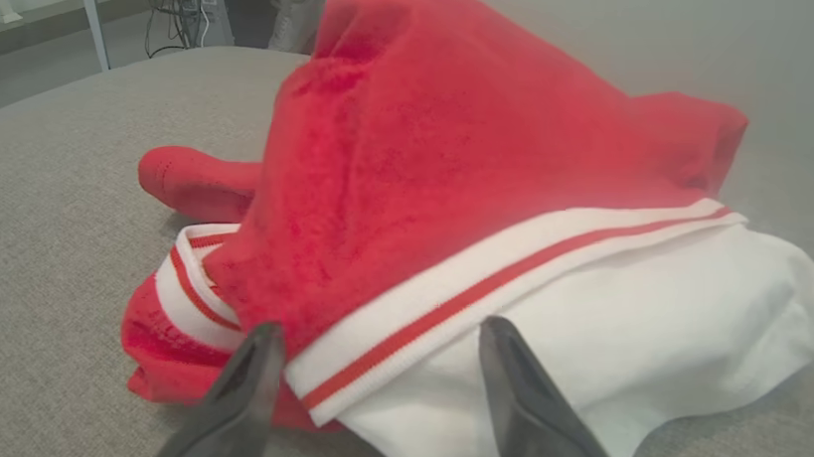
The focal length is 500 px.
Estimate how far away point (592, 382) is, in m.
0.114
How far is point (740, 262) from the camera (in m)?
0.136
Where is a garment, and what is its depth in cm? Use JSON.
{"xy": [482, 189], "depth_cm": 12.7}
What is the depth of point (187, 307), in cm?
14.7
